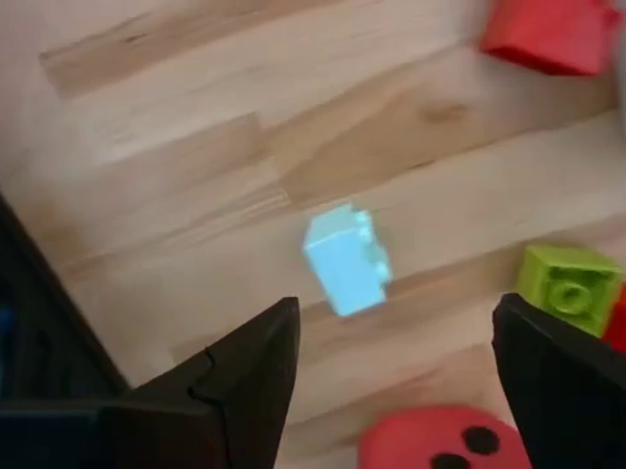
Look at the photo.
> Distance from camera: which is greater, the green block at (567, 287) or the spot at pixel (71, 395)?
Looks like the spot at pixel (71, 395).
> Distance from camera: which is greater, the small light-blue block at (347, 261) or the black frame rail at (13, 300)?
Looks like the black frame rail.
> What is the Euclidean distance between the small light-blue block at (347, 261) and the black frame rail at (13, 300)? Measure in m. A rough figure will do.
Close to 0.14 meters.
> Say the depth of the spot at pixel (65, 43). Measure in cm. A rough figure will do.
That's 17 centimeters.
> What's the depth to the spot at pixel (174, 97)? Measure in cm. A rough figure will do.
17 centimeters or so.
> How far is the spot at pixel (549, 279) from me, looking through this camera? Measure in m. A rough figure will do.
I'd estimate 0.16 meters.
